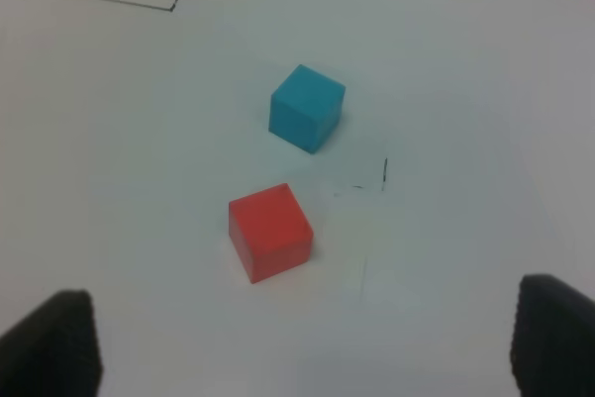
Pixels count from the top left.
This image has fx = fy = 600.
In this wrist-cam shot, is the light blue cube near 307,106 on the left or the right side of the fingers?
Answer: Right, judging by the image.
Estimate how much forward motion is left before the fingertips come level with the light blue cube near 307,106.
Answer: Estimated 29.6 cm.
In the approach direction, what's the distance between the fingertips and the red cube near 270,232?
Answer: About 21.1 cm along the axis.
